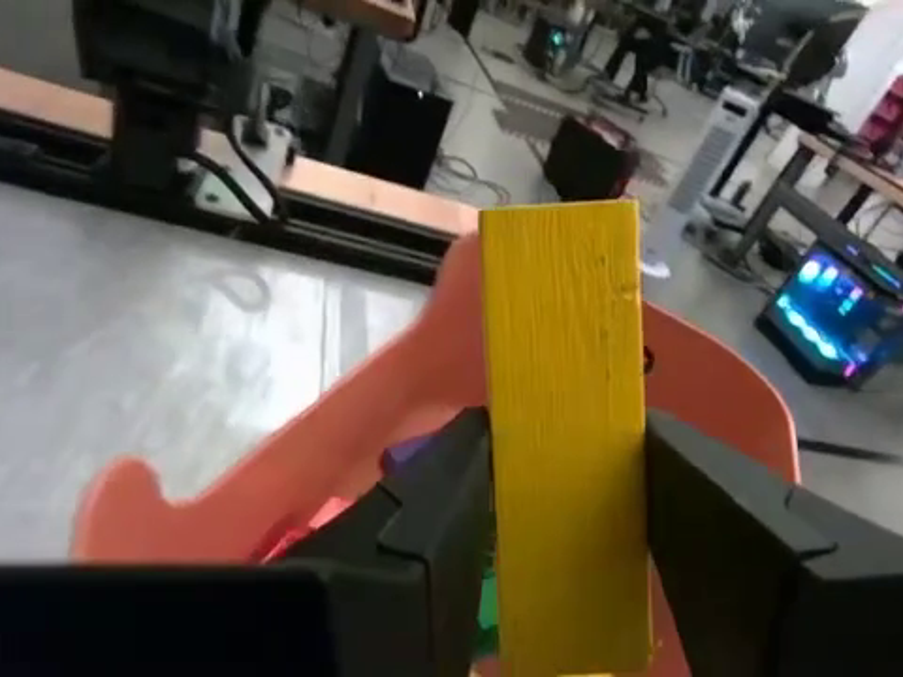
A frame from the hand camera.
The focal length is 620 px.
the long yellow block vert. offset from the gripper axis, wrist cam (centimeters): 0.9 up
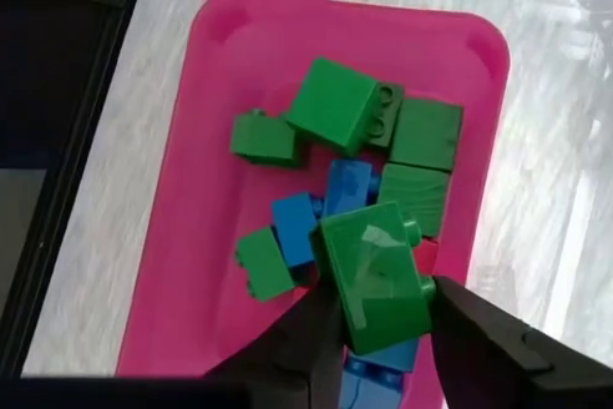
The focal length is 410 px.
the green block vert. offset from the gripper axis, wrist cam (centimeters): 1.3 up
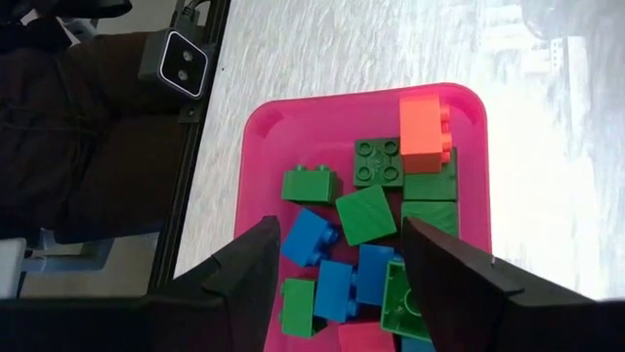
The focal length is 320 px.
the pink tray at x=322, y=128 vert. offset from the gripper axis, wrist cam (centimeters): 0.7 up
